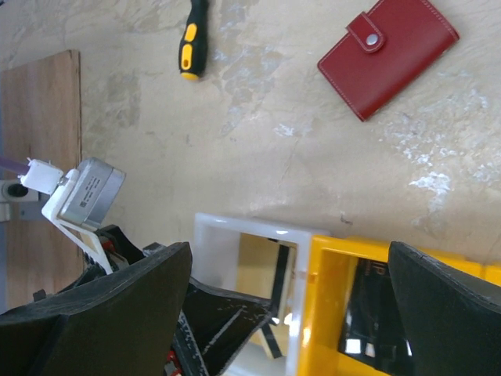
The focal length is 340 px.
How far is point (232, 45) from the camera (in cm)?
39.8
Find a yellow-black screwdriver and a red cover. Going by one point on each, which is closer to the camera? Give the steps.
Yellow-black screwdriver: pixel (194, 38), depth ≈ 39.4 cm
Red cover: pixel (399, 35), depth ≈ 29.0 cm
Comparison: 29.0 < 39.4
Answer: red cover
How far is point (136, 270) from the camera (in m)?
0.103
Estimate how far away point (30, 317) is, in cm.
6.2
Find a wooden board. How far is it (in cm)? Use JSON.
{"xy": [40, 85], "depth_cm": 56.6}
